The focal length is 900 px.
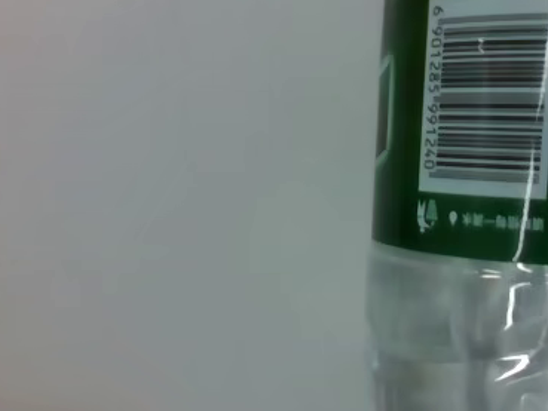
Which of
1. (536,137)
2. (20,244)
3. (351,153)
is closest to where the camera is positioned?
(536,137)

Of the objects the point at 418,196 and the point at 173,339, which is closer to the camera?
the point at 418,196

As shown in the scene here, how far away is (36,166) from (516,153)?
0.422 feet

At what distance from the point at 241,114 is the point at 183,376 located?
0.065m

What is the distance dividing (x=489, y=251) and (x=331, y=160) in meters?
0.064

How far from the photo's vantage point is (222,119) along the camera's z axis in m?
0.212

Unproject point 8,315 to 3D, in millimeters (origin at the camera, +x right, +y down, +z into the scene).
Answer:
(-68, 28, 232)

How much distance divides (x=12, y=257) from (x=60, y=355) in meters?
0.028

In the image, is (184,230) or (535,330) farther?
(184,230)

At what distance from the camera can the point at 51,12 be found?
0.223m

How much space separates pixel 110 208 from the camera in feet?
0.728

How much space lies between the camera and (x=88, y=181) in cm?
22.3

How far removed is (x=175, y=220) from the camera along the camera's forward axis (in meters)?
0.217

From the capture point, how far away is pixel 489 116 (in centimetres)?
14.4

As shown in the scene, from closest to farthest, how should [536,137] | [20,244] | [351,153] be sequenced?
[536,137]
[351,153]
[20,244]

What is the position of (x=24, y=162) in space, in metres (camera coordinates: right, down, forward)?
(-0.062, -0.011, 0.228)

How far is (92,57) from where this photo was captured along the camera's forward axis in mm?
221

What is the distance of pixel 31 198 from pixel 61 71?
0.106ft

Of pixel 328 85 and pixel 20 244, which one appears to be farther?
pixel 20 244

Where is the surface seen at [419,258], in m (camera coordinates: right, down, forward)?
(0.025, 0.009, 0.156)

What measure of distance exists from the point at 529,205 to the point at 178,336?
4.07 inches

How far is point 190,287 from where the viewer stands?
0.217 metres

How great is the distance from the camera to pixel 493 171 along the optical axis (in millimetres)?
144
